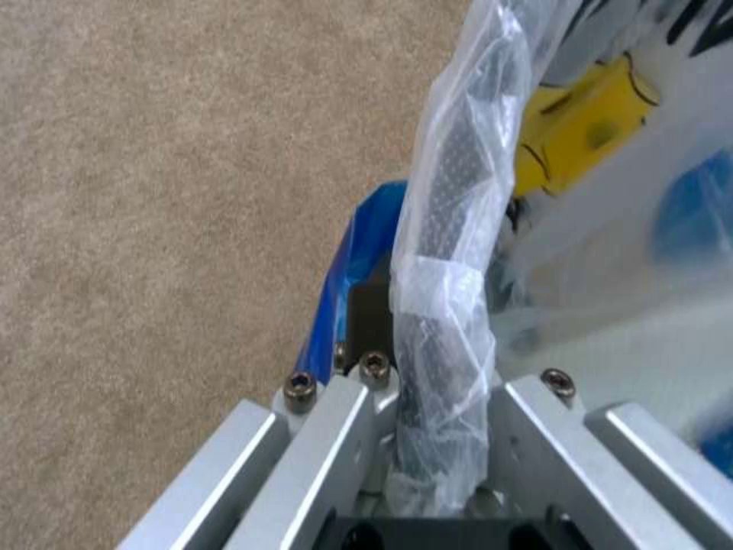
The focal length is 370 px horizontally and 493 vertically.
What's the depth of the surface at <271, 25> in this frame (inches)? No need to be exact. It's 19 inches away.
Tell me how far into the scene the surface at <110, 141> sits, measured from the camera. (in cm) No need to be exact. The camera is 40 centimeters from the surface at <110, 141>.
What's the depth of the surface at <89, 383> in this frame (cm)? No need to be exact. 34 centimeters, roughly.
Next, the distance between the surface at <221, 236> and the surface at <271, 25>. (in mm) ~231 millimeters
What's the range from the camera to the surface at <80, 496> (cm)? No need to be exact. The depth is 32 centimeters.
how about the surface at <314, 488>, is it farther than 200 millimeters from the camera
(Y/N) N
